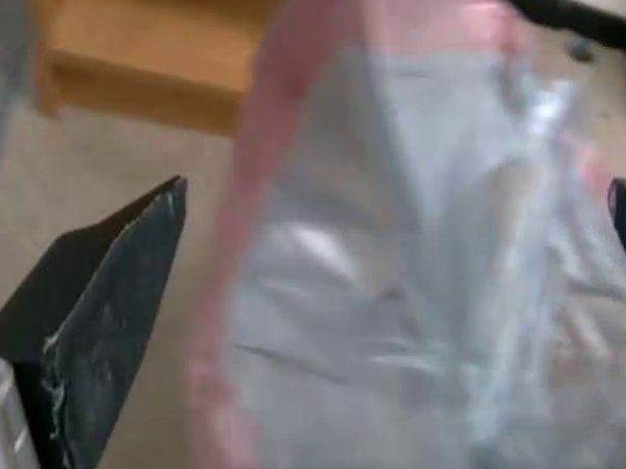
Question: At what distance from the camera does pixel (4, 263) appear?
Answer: Roughly 17.6 in from the viewpoint.

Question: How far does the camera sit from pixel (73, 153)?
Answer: I'd say 19.8 in.

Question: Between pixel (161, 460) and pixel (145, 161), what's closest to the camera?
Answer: That would be pixel (161, 460).

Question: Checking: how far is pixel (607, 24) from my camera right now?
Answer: It's about 33.9 in away.

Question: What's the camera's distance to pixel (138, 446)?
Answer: Maybe 16.2 in.

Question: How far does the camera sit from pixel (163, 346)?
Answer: Roughly 17.8 in from the viewpoint.

